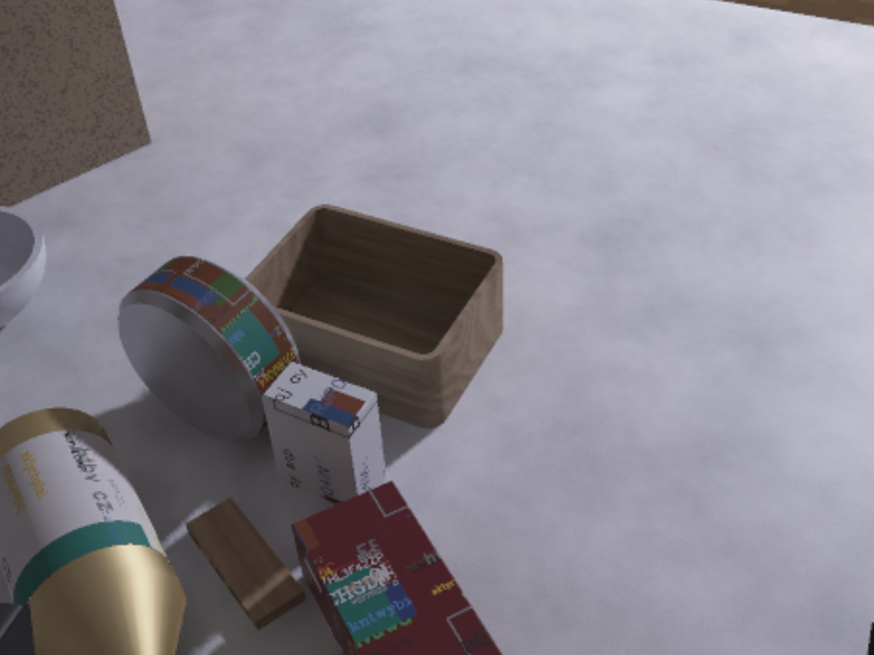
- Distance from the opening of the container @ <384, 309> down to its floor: 4.2 centimeters
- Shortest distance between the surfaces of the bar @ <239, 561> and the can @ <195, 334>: 2.8 centimeters
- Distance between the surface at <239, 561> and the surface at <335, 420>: 7.4 centimeters
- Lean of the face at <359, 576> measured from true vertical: 90°
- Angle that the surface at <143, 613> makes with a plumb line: 45°
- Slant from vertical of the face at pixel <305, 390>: 90°
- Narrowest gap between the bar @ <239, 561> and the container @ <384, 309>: 7.5 centimeters
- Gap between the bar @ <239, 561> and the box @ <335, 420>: 2.3 centimeters
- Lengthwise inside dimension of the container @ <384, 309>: 10.3 centimeters
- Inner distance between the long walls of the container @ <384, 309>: 7.6 centimeters
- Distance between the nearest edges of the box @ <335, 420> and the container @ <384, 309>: 3.2 centimeters
